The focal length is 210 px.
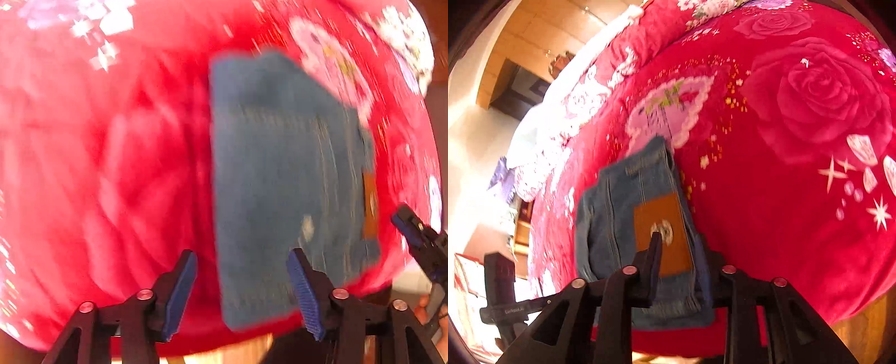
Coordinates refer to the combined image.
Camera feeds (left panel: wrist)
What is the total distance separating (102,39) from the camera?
14.9 centimetres

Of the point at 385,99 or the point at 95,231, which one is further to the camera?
the point at 385,99

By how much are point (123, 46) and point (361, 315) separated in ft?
0.842

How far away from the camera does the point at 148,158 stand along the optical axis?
0.152 meters

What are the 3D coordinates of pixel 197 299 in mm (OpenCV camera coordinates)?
(-22, 92, 147)

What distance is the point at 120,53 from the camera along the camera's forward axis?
0.509 feet

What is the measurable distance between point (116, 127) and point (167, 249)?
101 mm

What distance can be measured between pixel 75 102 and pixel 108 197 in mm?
88

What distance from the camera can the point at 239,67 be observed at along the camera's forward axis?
0.165m

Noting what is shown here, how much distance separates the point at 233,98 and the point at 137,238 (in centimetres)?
12.9

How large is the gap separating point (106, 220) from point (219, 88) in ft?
0.438

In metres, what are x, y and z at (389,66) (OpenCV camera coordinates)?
(0.484, -0.362, 0.416)

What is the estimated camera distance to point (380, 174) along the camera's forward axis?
281 mm

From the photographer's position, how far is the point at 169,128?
0.162 m

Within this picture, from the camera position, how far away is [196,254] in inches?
6.02

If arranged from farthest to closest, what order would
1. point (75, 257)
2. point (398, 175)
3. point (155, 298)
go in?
point (398, 175)
point (75, 257)
point (155, 298)

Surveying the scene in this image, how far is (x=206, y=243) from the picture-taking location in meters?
0.157

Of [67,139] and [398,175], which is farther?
[398,175]

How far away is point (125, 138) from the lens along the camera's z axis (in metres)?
0.147

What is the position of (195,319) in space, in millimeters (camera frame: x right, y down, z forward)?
(-26, 110, 143)

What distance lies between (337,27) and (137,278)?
0.559m

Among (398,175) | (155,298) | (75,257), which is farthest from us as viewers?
(398,175)

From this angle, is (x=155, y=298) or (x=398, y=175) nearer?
(x=155, y=298)
